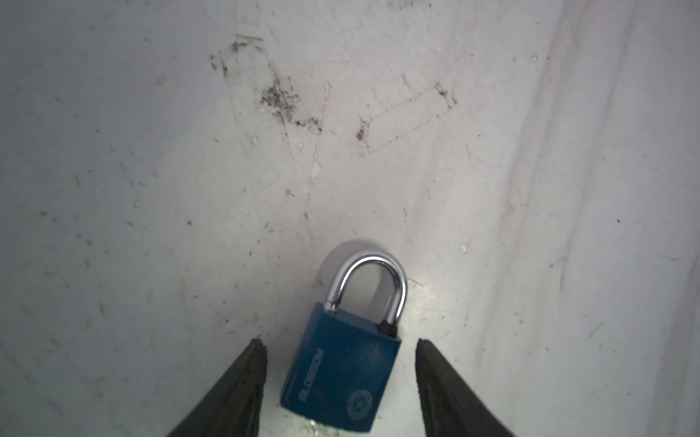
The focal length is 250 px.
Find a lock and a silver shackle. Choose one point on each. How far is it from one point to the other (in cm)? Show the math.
Lock: at (348, 348), depth ~ 9.2 cm
Silver shackle: at (370, 255), depth ~ 10.4 cm
Difference across the image ~ 3.2 cm
Depth difference = 10.4 - 9.2 = 1.2 cm
Distance = sqrt(difference across the image**2 + depth difference**2) = sqrt(3.2**2 + 1.2**2) = 3.4 cm
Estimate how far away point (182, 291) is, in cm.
9.4
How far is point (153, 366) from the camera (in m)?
0.09
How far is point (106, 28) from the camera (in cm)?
9.1
